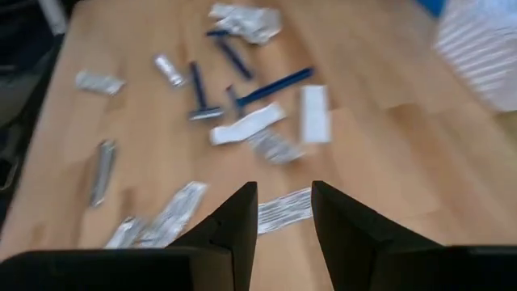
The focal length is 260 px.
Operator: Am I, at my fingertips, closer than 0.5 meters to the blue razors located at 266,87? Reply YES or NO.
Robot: YES
